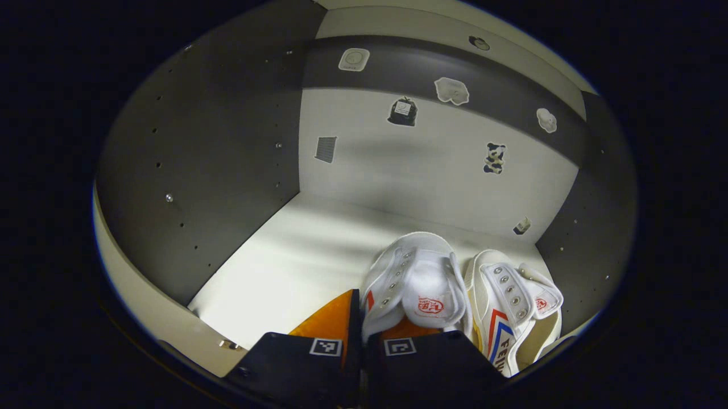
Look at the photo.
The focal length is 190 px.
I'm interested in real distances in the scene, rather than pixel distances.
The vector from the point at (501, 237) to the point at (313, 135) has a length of 39.3 cm.
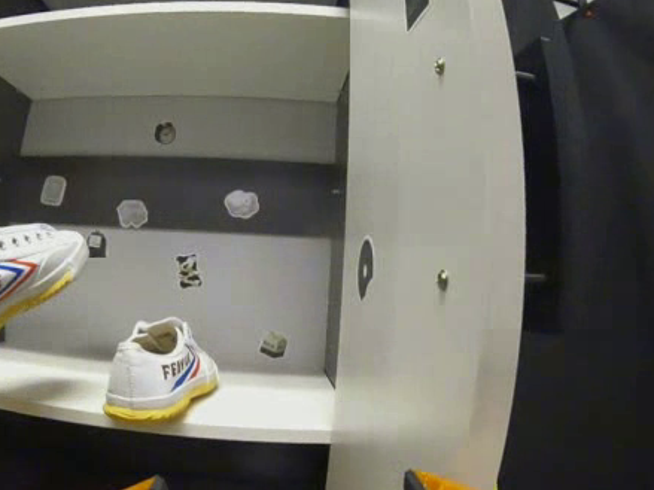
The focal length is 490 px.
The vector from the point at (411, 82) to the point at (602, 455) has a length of 94.4 cm.
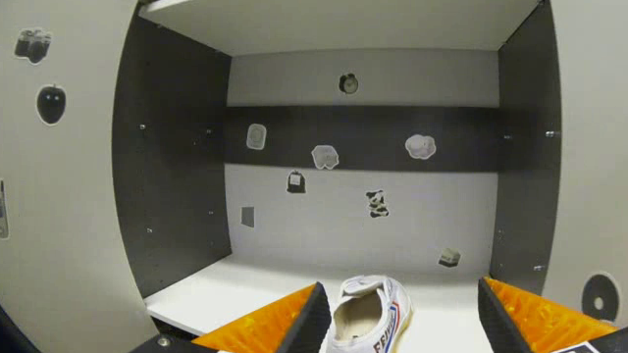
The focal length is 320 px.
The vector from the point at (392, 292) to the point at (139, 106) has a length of 43.3 cm.
